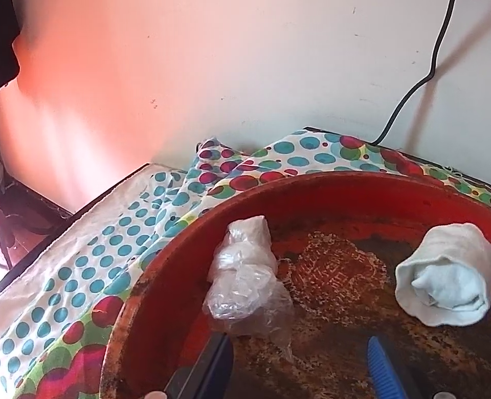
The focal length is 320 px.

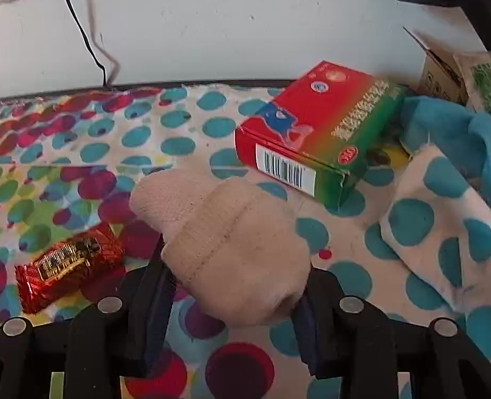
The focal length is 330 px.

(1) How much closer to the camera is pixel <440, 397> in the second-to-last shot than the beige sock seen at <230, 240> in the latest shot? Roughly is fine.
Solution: 4 centimeters
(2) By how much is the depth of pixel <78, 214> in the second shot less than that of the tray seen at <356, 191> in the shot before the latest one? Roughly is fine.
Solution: 6 centimeters
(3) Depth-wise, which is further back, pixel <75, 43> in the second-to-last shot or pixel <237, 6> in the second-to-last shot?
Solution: pixel <75, 43> in the second-to-last shot
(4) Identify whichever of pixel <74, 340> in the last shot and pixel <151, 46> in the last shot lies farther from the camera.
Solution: pixel <151, 46> in the last shot
